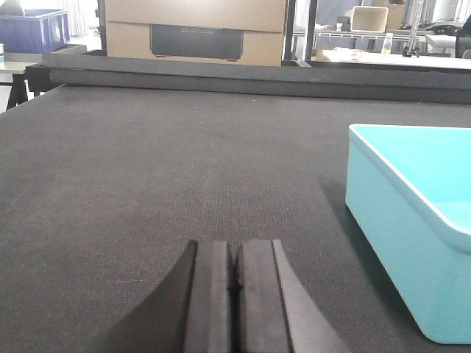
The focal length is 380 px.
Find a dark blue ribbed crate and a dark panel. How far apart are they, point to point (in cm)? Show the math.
Dark blue ribbed crate: at (37, 29), depth ~ 152.1 cm
Dark panel: at (195, 29), depth ~ 96.7 cm
Offset across the image ~ 69.0 cm
Depth offset = 152.1 - 96.7 = 55.4 cm
Straight-line distance = sqrt(offset across the image**2 + depth offset**2) = sqrt(69.0**2 + 55.4**2) = 88.5 cm
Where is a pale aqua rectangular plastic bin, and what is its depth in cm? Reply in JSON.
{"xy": [413, 234], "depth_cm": 29.5}
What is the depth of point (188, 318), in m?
0.076
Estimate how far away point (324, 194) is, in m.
0.486
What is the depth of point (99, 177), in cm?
50.1
